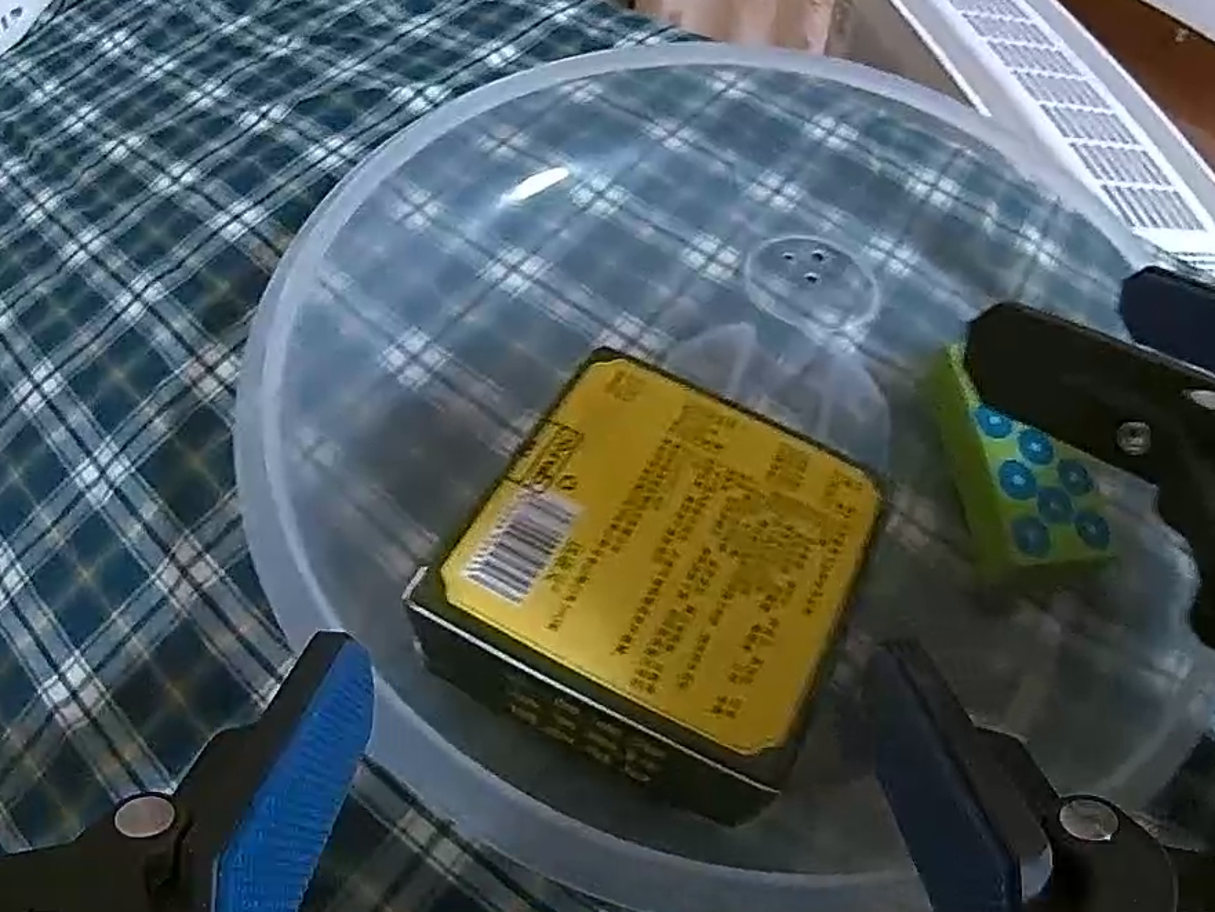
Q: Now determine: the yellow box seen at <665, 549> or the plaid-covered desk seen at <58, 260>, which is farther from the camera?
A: Looks like the plaid-covered desk.
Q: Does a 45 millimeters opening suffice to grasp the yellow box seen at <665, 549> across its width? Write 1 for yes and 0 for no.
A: 0
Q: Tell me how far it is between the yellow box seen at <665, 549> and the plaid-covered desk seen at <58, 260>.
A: Estimated: 211 millimeters.
